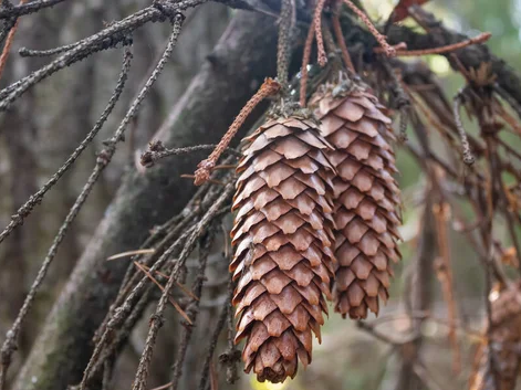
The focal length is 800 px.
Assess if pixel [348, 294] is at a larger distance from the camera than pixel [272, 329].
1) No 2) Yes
2
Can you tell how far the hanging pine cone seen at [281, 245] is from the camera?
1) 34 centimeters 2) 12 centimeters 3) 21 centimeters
1
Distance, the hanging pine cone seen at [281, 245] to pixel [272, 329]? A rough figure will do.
4 centimeters
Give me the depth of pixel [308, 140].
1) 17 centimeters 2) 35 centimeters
2
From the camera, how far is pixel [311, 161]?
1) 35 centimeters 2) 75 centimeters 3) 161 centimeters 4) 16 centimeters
1
